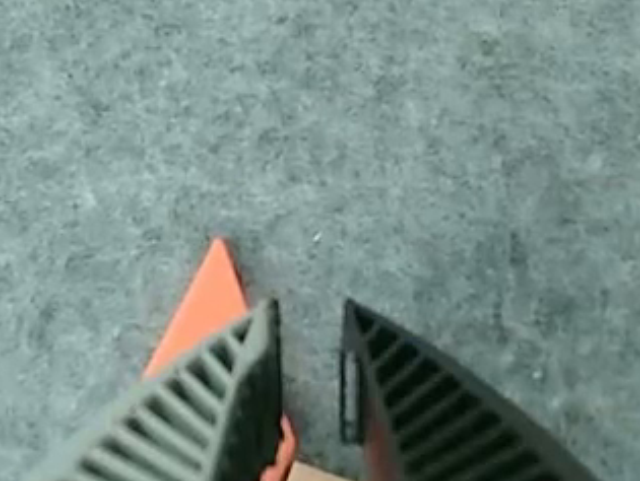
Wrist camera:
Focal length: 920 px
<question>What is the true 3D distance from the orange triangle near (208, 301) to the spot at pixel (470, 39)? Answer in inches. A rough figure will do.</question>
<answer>about 4 inches</answer>
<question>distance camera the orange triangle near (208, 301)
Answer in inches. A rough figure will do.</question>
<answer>about 8 inches</answer>
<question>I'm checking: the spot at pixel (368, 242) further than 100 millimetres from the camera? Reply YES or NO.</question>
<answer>YES</answer>
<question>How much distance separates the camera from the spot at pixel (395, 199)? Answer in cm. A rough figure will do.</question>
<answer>about 21 centimetres</answer>
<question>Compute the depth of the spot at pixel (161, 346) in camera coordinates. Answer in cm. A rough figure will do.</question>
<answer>about 19 centimetres</answer>
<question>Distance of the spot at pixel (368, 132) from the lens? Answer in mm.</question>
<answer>about 219 millimetres</answer>
